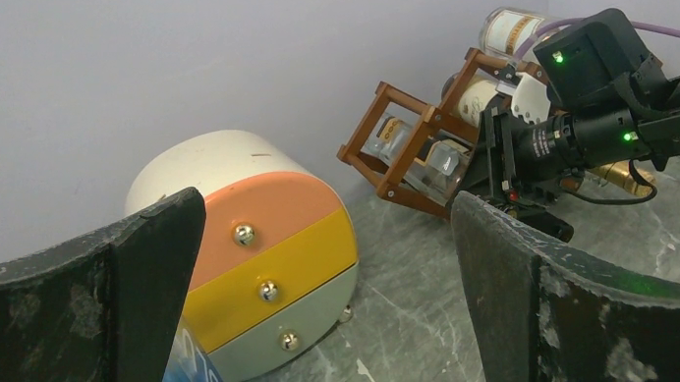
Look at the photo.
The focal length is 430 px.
1. Which side would I find the bottle seen at 435,171 on relative to my fingers, left or right?
right
2. How far ahead, along the approach direction, is the bottle seen at 435,171 from the gripper fingers?
21.5 centimeters
